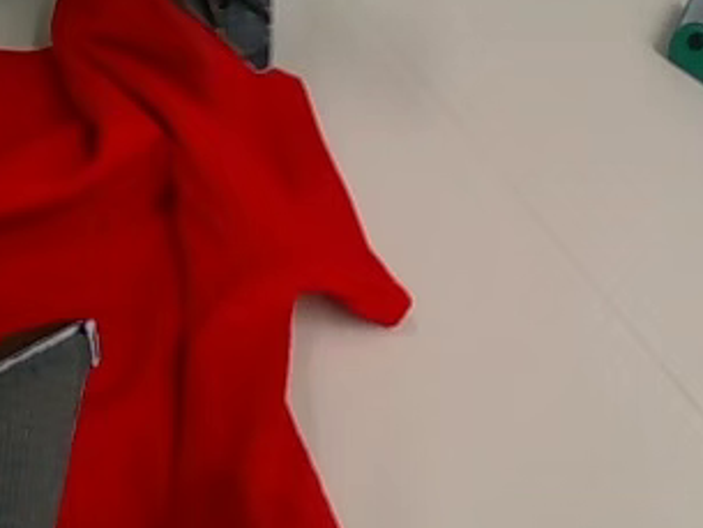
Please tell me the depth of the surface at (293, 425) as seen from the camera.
~23.5 centimetres
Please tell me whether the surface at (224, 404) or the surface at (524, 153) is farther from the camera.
the surface at (524, 153)
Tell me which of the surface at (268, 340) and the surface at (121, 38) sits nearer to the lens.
the surface at (268, 340)
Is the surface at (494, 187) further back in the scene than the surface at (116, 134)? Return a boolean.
true
